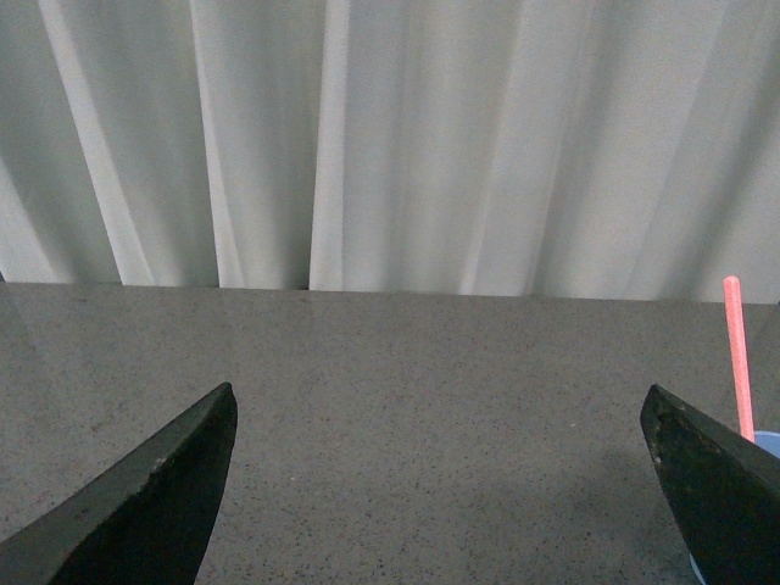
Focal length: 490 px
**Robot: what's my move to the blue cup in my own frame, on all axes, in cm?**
right: 25.1 cm, down: 17.5 cm, forward: 15.7 cm

